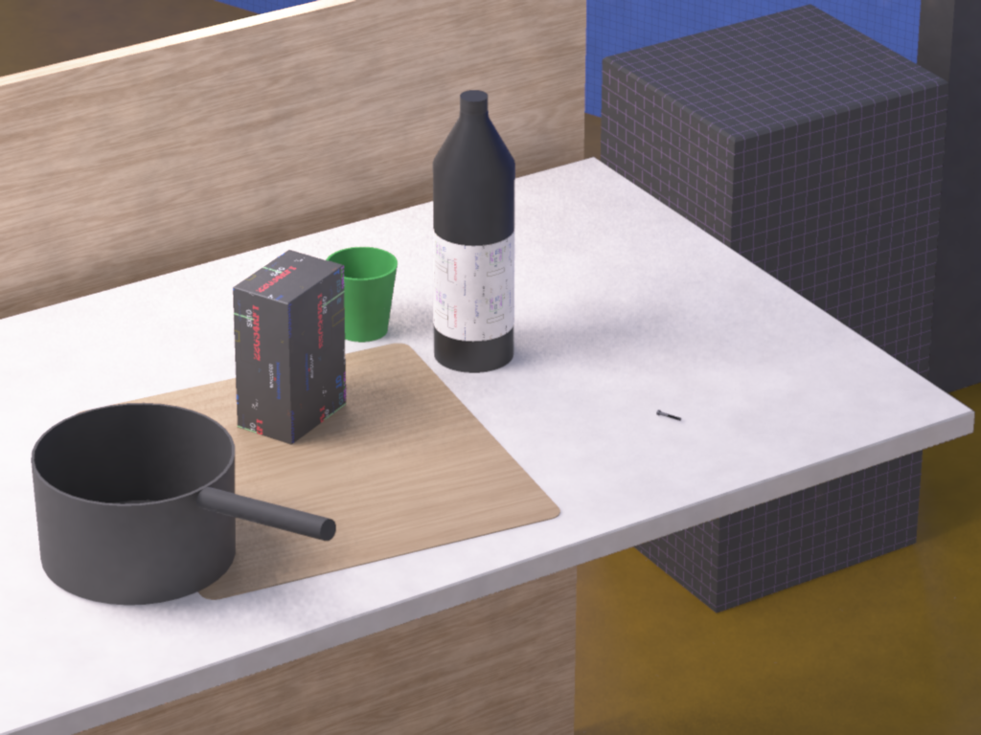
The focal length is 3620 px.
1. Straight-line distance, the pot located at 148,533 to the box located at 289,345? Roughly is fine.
about 0.3 meters
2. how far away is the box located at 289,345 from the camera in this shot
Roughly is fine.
about 3.7 meters
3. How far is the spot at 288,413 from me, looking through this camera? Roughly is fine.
about 3.8 meters
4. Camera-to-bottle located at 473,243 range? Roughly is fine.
about 3.9 meters
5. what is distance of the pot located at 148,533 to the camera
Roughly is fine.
about 3.5 meters
